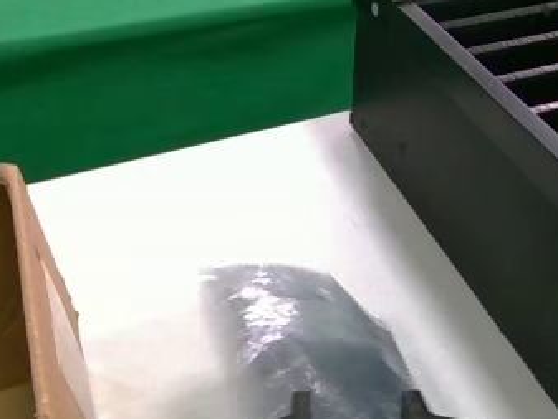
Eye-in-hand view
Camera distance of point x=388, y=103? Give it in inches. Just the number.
19.4

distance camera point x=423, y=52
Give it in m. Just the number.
0.416

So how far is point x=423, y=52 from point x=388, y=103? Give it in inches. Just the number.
3.1

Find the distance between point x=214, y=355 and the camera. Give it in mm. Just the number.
413

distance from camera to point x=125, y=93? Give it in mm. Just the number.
807

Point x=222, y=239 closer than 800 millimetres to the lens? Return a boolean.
True

